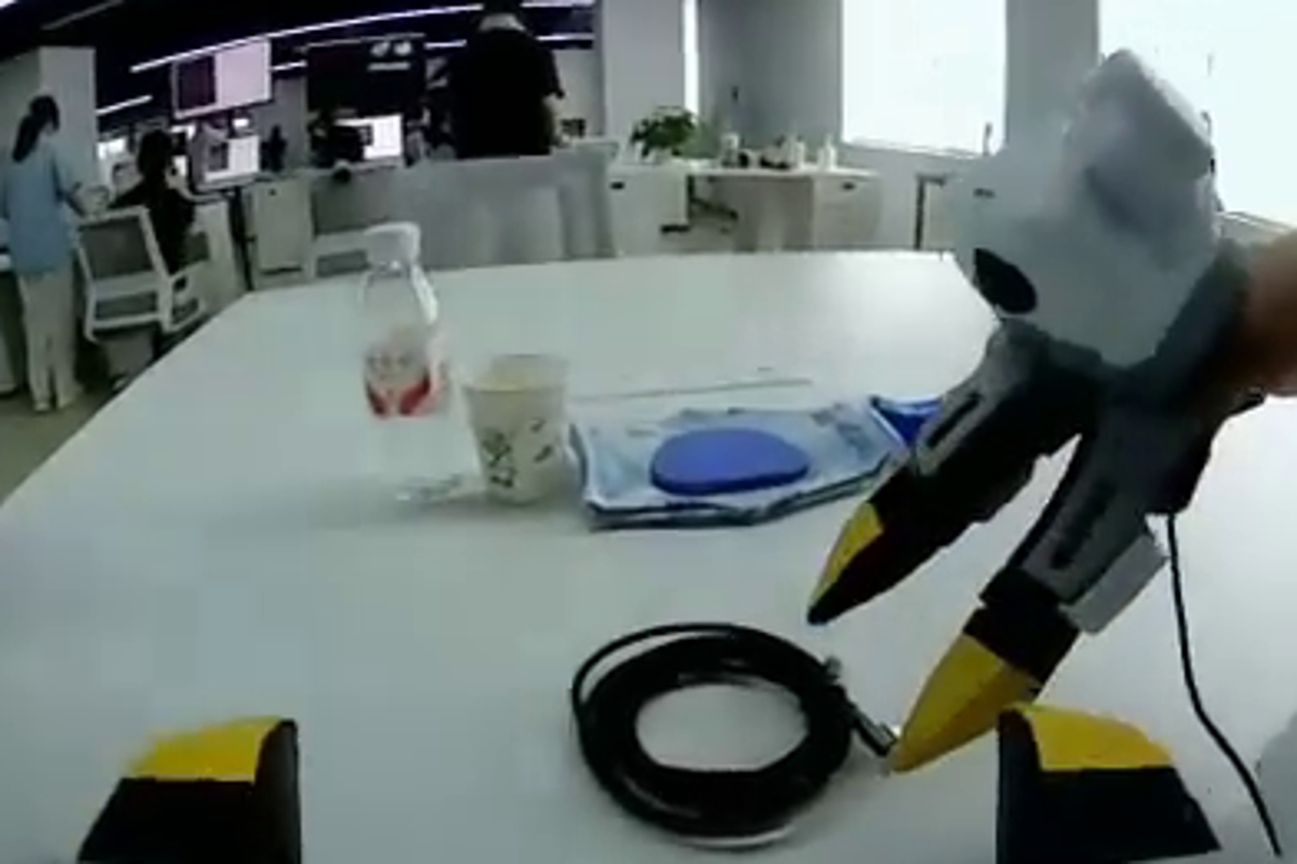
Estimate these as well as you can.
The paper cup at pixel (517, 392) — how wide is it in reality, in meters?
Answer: 0.054m, roughly.
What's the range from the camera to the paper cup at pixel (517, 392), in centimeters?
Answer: Estimated at 39.9cm.
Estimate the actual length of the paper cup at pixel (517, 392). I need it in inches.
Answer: Best guess, 3.7in.
